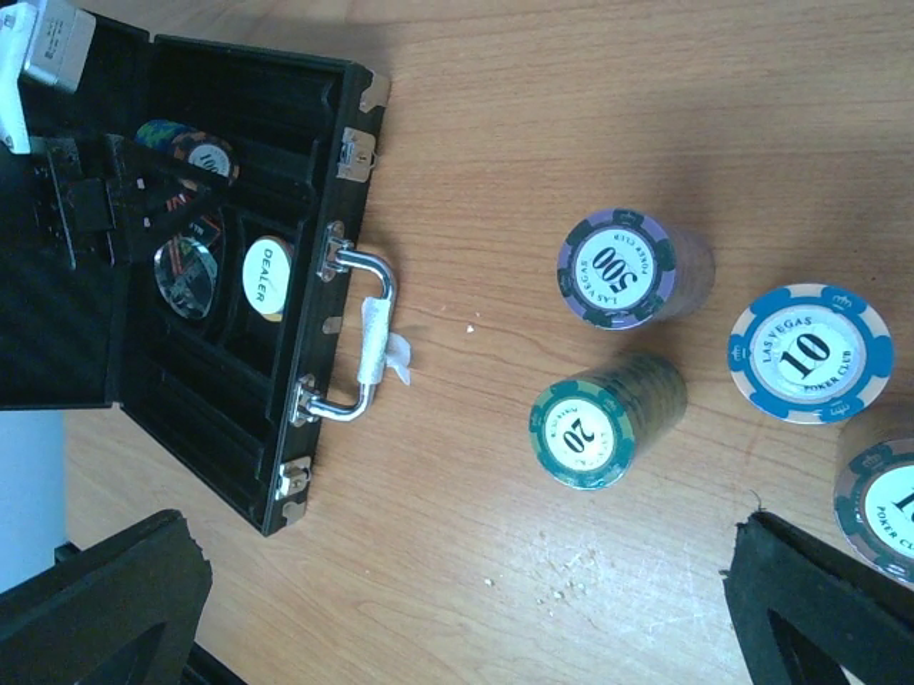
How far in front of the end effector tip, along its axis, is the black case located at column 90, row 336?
Roughly 31.6 centimeters.
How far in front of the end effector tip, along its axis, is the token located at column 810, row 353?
Roughly 6.9 centimeters.
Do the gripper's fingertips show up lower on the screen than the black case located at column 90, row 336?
Yes.
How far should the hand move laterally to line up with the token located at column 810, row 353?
Best guess: 9.6 centimeters to the right.
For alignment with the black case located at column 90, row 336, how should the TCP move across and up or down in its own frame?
Shift 29.4 centimeters to the left and 11.2 centimeters down.
